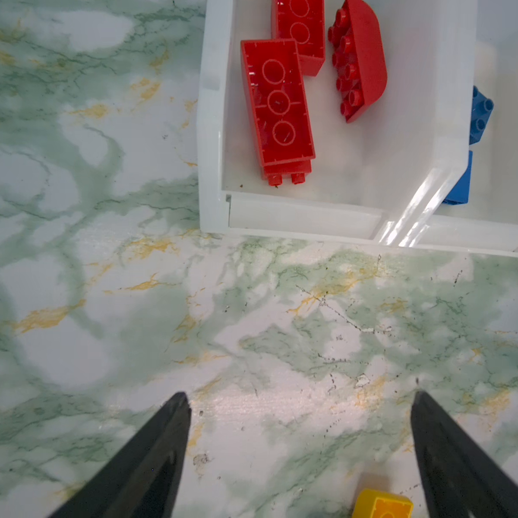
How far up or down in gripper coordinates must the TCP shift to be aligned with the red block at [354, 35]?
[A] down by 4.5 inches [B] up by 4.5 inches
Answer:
B
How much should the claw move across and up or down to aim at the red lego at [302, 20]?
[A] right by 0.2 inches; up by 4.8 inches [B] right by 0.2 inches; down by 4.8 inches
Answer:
A
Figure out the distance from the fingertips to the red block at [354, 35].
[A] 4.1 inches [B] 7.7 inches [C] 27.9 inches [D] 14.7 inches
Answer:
B
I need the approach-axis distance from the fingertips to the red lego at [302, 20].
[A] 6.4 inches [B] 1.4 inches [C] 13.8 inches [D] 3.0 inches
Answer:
A
